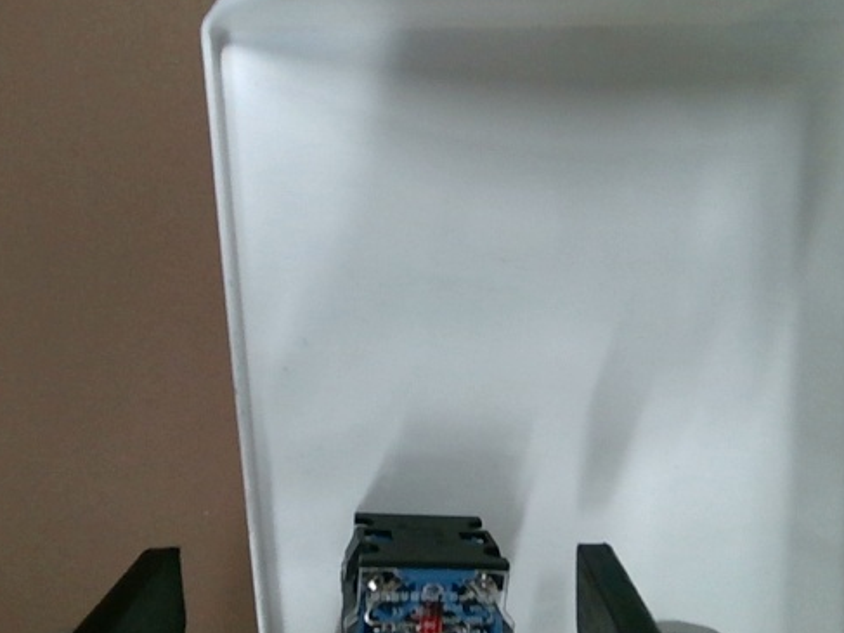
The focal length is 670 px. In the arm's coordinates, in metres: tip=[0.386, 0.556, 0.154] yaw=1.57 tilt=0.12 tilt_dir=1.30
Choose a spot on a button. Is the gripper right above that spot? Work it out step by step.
Button: pixel (423, 625)
Spot straight below the gripper: (379, 557)
Error right in the picture ≈ 0.008 m
Error up in the picture ≈ -0.004 m
Picture right, in the arm's axes = (cos(yaw), sin(yaw)) = (cos(1.57), sin(1.57)) = (0.001, 1.000)
Picture up, in the arm's axes = (-sin(yaw), cos(yaw)) = (-1.000, 0.001)
Move = error right * picture right + error up * picture up = 0.008 * (0.001, 1.000) + (-0.004) * (-1.000, 0.001) = (0.004, 0.008) m
Target = tip + move = (0.386, 0.556) + (0.004, 0.008) = (0.390, 0.564) m
Distance to move = sqrt(0.004^2 + 0.008^2) = 0.009 m
Lined up (within 0.02 m)? 0.009 < 0.02, so yes
